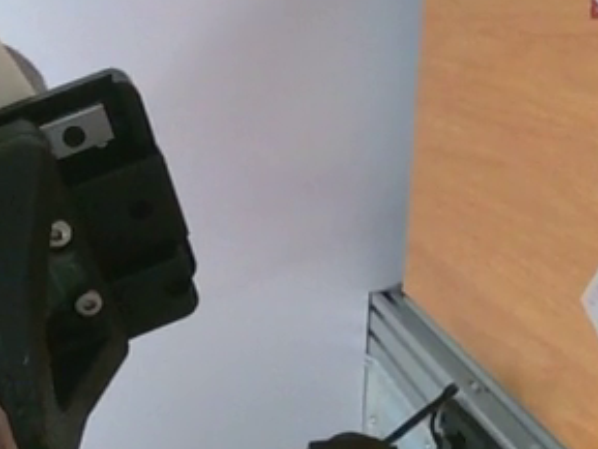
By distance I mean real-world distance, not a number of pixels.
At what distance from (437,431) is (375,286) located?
22.9 cm

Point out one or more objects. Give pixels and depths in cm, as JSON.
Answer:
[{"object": "tabletop", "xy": [539, 83], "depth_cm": 54.3}]

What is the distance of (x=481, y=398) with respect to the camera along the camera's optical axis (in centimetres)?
62.4

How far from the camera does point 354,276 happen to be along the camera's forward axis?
86.8cm

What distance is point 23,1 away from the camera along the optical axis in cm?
71.2

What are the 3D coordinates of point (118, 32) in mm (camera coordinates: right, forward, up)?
(-162, 740, 171)

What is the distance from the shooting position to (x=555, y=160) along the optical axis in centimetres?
52.6

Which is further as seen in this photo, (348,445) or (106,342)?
(348,445)

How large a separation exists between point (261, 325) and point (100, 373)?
67.5cm

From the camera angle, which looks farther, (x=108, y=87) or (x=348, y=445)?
(x=348, y=445)

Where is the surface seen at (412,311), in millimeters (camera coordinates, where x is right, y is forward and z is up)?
(109, 801, -86)

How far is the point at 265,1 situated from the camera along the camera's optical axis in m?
0.765

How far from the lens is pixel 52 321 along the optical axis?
0.201 meters

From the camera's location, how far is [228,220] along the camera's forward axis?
81.7 cm

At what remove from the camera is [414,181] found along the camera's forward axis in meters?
0.754

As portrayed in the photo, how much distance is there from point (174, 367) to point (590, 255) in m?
0.488

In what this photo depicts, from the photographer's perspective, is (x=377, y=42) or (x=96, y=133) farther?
(x=377, y=42)

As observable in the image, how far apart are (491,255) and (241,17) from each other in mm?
323
